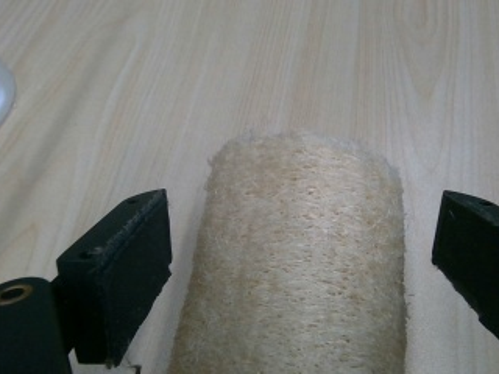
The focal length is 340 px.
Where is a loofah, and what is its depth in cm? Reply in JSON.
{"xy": [293, 307], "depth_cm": 7.4}
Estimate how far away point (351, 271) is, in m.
0.081
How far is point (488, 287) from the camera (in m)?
0.076
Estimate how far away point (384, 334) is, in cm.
7.8
